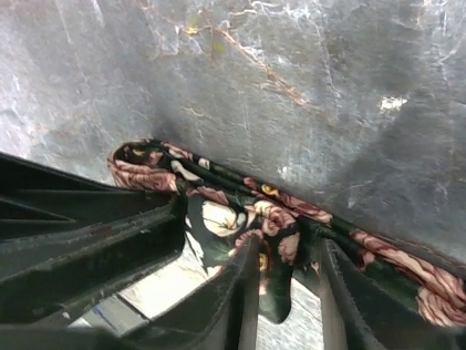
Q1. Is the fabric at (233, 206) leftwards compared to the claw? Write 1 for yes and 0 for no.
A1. 1

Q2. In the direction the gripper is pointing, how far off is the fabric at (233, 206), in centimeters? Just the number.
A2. 1.8

